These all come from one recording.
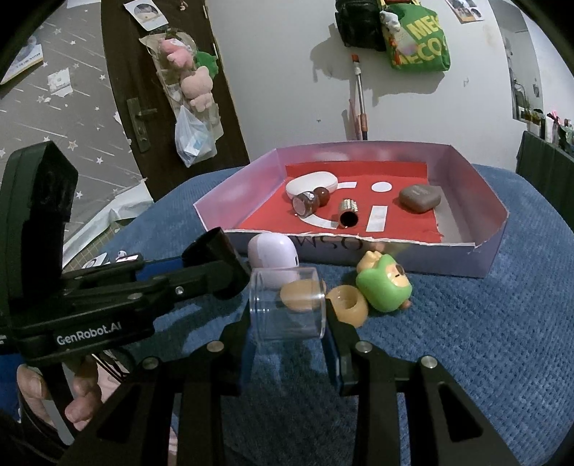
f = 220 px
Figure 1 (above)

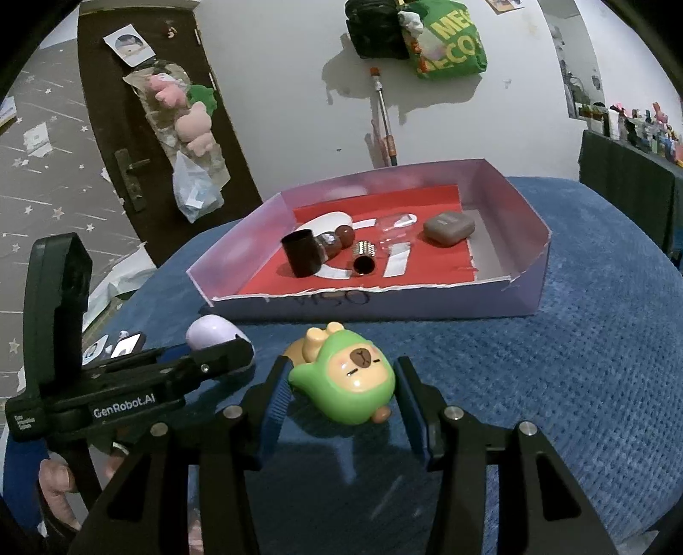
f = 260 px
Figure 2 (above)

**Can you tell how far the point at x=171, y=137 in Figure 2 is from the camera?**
~741 mm

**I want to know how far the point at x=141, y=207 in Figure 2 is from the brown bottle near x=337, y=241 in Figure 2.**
~865 mm

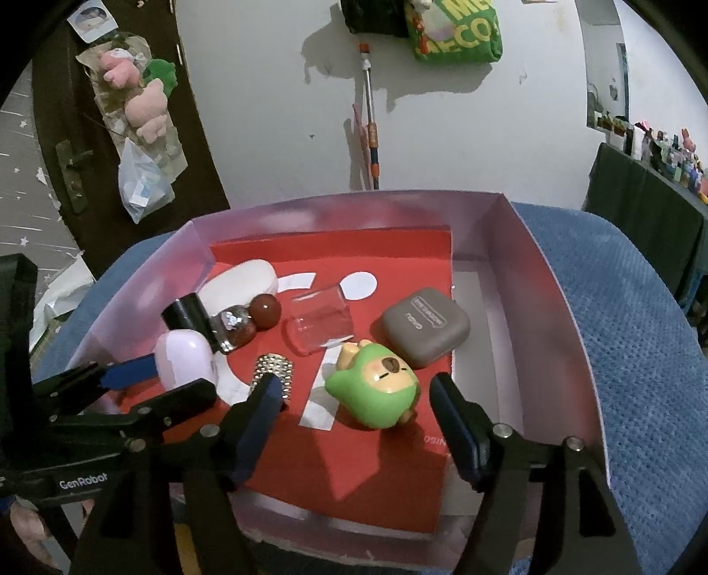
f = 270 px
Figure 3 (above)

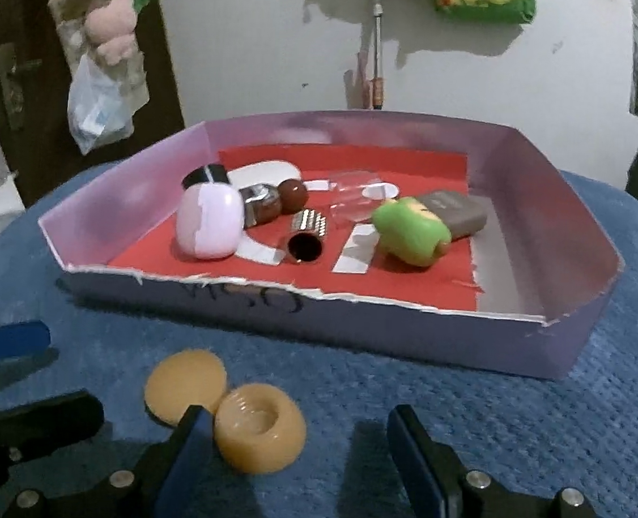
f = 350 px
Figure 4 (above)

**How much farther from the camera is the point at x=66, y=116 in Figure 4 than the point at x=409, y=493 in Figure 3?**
645 mm

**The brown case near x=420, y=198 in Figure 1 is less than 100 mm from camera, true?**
no

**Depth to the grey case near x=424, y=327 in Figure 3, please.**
~158 mm

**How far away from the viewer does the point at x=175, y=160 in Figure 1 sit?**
~921 mm

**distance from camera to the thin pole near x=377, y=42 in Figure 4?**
~957 mm

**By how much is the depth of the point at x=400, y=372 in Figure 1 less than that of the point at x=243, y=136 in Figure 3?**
926 mm

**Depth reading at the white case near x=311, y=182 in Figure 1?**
~326 mm

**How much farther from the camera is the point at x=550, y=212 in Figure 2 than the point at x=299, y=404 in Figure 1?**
150 mm

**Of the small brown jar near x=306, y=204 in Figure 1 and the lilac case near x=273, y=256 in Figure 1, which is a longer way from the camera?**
the small brown jar

